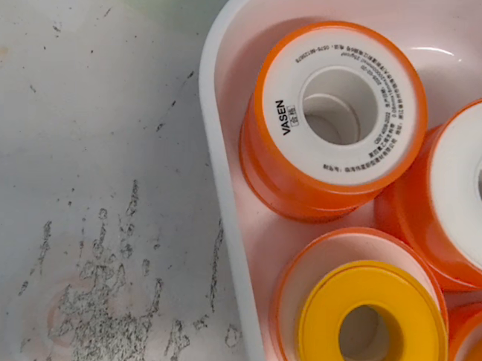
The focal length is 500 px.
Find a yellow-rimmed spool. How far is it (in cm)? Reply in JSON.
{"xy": [373, 322], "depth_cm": 20.7}
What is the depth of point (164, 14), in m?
0.266
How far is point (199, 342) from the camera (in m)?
0.231
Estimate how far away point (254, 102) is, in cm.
20.6
